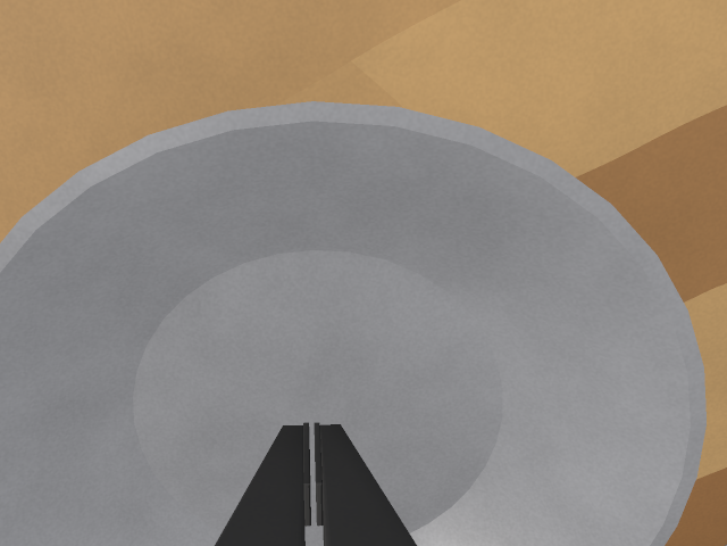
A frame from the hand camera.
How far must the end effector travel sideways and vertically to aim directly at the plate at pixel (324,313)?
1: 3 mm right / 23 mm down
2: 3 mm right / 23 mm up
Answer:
2
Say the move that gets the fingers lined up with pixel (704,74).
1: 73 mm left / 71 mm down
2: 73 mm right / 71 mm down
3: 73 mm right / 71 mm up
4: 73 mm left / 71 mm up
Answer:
3
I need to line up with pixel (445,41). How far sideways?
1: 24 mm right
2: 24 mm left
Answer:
1
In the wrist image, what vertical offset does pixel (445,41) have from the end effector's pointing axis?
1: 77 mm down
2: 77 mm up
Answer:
2
